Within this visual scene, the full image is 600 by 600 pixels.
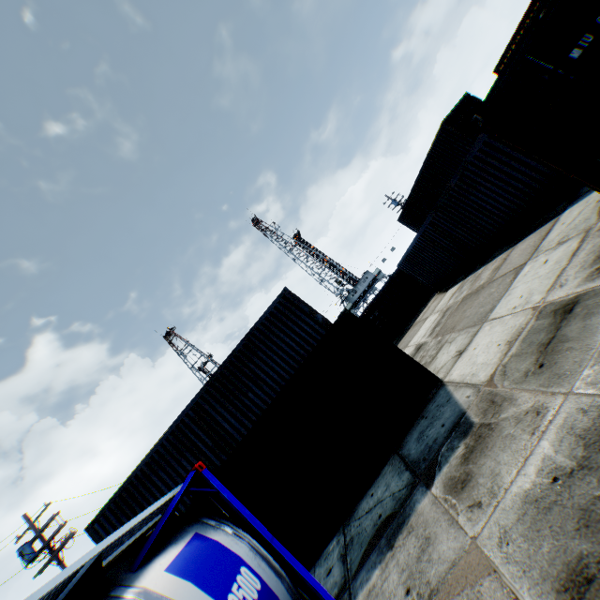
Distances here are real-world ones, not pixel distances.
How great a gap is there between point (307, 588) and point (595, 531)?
3.45 m

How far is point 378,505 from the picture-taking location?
586 cm

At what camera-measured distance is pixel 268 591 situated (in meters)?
3.44

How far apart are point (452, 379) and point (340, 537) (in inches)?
166

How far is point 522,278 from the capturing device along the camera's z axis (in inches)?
288

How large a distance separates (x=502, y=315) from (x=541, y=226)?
4119mm

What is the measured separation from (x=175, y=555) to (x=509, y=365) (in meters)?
5.48

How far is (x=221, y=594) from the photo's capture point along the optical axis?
2.98 meters

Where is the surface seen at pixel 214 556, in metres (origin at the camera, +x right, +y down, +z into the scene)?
(-0.97, 2.91, 3.41)

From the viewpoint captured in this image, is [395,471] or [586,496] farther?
[395,471]

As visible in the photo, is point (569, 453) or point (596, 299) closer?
point (569, 453)

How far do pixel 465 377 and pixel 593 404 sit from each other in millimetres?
3356

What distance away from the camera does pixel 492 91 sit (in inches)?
194

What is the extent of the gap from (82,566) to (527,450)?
4.67 m

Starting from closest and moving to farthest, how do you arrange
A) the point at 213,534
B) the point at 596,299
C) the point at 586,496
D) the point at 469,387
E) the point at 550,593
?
the point at 550,593, the point at 586,496, the point at 213,534, the point at 596,299, the point at 469,387

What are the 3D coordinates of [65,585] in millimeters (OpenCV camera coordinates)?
(-2038, 2477, 2604)

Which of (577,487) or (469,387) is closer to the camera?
(577,487)

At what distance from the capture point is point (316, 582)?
412 cm

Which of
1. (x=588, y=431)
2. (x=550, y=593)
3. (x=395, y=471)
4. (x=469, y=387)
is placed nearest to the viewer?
(x=550, y=593)

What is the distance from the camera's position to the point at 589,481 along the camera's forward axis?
259cm

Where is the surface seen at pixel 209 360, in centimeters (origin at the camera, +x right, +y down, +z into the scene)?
(-1917, 1281, 6356)

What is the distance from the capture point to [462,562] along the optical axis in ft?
10.4

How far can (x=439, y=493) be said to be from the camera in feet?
14.4
